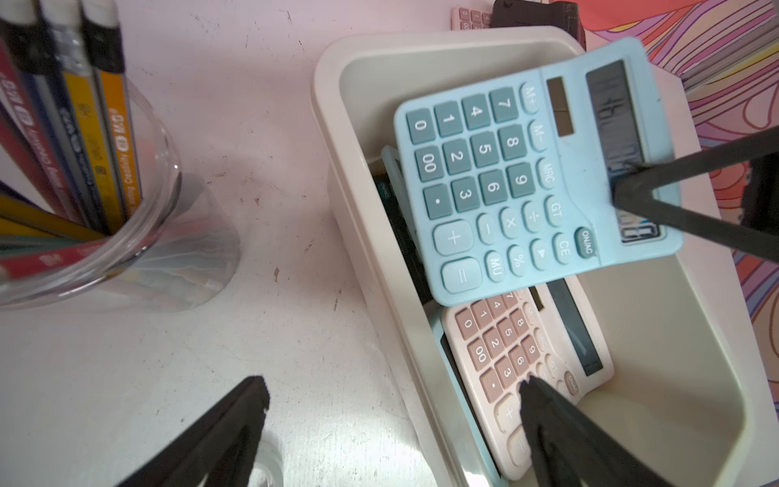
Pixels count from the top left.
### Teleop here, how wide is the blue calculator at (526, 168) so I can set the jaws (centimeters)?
Approx. 15.7 cm.

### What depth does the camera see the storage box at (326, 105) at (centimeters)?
Approx. 12.5 cm.

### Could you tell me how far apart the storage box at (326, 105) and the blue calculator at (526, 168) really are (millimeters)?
Approx. 121 mm.

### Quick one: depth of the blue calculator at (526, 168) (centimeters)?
Approx. 16.6 cm.

